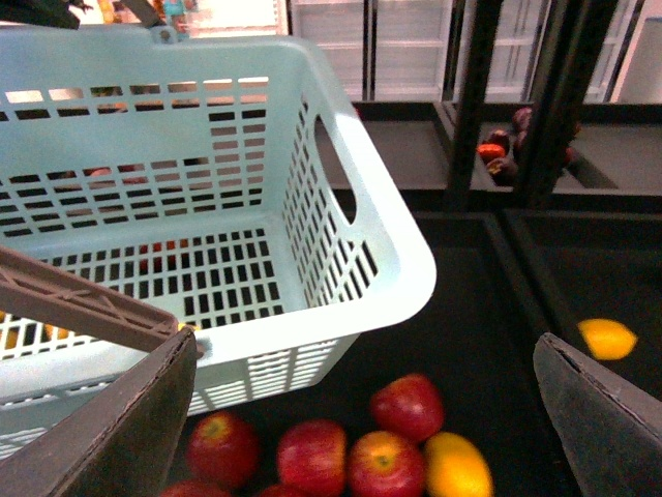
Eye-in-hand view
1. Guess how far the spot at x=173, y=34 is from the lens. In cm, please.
The spot at x=173, y=34 sits about 32 centimetres away.
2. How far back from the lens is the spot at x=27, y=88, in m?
About 0.32 metres.
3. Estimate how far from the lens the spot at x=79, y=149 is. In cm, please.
Estimated at 36 centimetres.
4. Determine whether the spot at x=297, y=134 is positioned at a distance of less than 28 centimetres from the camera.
no
